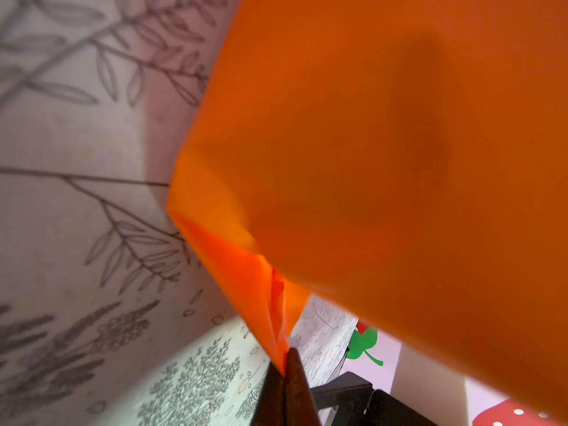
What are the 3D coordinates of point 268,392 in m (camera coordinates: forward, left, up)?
(0.068, 0.005, -0.050)

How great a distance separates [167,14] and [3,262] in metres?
0.049

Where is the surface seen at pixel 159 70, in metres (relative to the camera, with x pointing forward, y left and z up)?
(0.048, 0.025, 0.026)

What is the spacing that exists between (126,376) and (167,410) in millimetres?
33

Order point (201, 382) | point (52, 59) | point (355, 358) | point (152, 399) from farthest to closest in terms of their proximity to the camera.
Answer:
1. point (355, 358)
2. point (201, 382)
3. point (152, 399)
4. point (52, 59)

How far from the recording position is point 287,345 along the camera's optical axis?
0.091 m

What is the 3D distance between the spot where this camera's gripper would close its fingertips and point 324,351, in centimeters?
26.7

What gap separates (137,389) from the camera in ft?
0.230

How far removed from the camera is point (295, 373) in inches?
2.96

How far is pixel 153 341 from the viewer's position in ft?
0.228

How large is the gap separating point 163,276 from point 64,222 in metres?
0.027

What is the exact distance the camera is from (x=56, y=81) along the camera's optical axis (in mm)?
38

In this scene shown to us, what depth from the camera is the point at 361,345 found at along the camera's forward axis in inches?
24.54

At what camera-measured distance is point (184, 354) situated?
0.273 feet

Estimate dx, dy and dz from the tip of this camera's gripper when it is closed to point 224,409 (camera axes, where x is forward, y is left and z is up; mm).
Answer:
(33, 32, -44)

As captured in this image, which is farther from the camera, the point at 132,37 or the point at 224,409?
the point at 224,409

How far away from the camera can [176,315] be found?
0.242 feet

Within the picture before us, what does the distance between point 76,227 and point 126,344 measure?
35mm

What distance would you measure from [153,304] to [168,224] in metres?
0.022

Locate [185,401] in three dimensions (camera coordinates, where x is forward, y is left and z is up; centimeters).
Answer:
(9.3, 4.0, -7.1)

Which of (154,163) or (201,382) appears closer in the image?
(154,163)

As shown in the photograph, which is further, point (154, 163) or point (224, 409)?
point (224, 409)

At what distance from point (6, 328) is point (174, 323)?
38 millimetres

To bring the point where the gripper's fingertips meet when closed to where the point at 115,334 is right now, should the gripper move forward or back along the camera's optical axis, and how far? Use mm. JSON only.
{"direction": "back", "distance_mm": 33}

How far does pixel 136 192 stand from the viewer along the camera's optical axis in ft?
0.171

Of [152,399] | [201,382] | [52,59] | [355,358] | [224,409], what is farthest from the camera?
[355,358]

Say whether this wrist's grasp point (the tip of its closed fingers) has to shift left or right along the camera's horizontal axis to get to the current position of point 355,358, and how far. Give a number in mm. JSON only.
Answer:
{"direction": "right", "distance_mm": 193}
